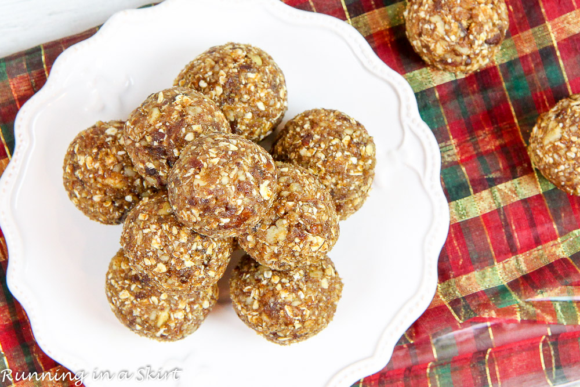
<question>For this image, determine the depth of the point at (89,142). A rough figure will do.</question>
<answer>As far as I can tell, the point at (89,142) is 24 centimeters from the camera.</answer>
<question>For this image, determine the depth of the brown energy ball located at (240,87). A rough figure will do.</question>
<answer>As far as I can tell, the brown energy ball located at (240,87) is 24 centimeters from the camera.</answer>
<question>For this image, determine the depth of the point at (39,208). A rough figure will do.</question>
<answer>As far as I can tell, the point at (39,208) is 28 centimeters from the camera.</answer>
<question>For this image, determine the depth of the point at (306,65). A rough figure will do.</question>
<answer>As far as I can tell, the point at (306,65) is 28 centimeters from the camera.</answer>
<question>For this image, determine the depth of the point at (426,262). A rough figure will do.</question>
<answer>As far as I can tell, the point at (426,262) is 28 centimeters from the camera.</answer>
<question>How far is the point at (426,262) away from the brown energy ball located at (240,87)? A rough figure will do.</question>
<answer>A straight line from the point at (426,262) to the brown energy ball located at (240,87) would be 11 centimeters long.</answer>
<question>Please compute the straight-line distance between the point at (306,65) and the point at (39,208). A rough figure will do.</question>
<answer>Measured in 3D, the distance from the point at (306,65) to the point at (39,208) is 12 centimeters.</answer>
